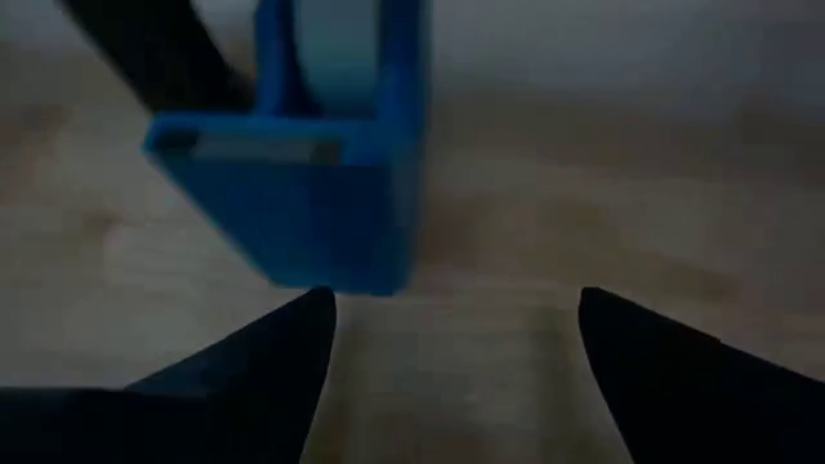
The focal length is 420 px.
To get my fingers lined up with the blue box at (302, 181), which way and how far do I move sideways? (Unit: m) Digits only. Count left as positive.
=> +0.032
